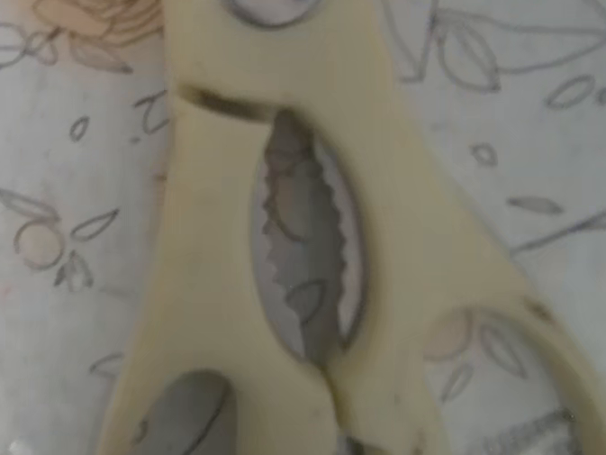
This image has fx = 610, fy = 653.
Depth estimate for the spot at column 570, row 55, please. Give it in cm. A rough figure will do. approx. 10 cm
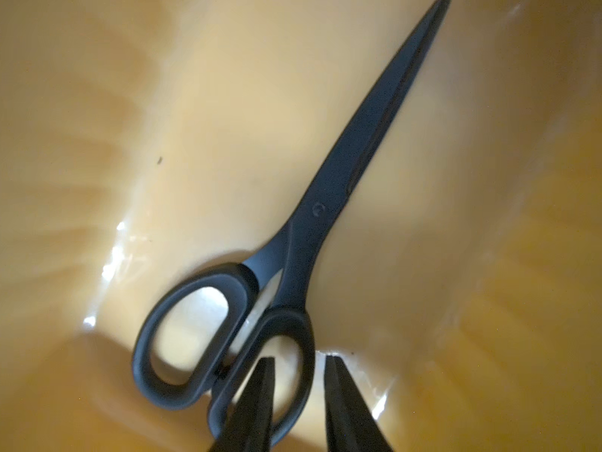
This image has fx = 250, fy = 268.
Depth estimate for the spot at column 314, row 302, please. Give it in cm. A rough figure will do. approx. 10 cm
